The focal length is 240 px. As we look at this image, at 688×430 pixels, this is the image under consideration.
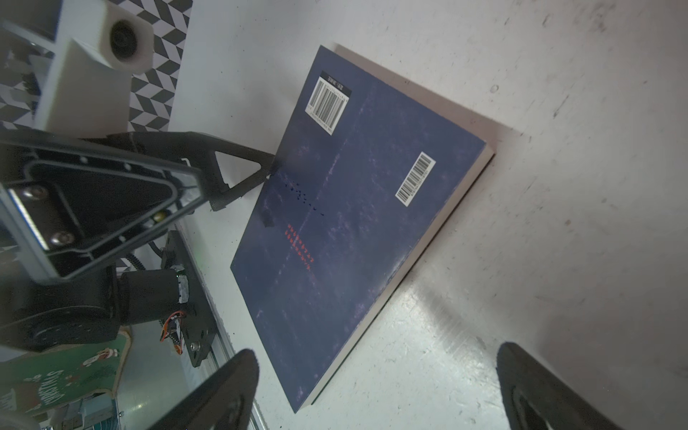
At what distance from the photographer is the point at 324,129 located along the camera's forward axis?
17.3 cm

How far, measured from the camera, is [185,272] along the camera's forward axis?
0.321 meters

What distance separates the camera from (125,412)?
48.4 cm

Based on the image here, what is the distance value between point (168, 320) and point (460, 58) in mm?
409

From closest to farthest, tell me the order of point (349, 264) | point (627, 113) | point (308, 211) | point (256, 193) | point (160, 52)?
point (627, 113), point (349, 264), point (308, 211), point (256, 193), point (160, 52)

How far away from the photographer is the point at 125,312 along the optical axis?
27.0 cm

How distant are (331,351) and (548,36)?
7.62 inches

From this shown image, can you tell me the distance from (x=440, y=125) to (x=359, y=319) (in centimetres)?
11.2

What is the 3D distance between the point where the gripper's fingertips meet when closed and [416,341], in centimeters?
5.5

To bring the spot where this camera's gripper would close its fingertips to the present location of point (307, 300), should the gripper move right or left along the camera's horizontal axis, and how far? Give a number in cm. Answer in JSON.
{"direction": "left", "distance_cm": 3.6}

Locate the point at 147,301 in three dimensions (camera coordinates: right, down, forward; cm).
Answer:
(-24.7, 8.7, 28.3)

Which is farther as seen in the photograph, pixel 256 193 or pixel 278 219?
pixel 256 193

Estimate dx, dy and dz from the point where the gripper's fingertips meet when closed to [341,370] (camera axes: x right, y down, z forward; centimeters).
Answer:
(-1.1, 4.6, 7.3)

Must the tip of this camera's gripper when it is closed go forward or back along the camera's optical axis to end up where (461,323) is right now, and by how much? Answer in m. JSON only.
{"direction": "forward", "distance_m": 0.028}

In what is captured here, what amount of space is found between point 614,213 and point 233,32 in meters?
0.392

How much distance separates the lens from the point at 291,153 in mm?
196

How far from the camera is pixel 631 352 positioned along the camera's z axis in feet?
0.286

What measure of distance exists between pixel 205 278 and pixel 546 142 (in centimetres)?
35.5

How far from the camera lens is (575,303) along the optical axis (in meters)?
0.097

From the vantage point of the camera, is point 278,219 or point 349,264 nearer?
point 349,264

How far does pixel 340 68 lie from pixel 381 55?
2.9 cm

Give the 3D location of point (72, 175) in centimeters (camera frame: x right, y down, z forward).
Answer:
(-13.8, -2.2, 11.7)

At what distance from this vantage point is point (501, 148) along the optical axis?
0.378 ft

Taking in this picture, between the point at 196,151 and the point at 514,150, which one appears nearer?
the point at 514,150

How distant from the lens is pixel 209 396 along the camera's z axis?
73 millimetres

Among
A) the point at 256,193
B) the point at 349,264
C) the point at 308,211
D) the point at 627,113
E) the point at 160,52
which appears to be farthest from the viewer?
the point at 160,52

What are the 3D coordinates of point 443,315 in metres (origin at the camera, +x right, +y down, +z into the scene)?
(0.046, 0.046, 0.129)
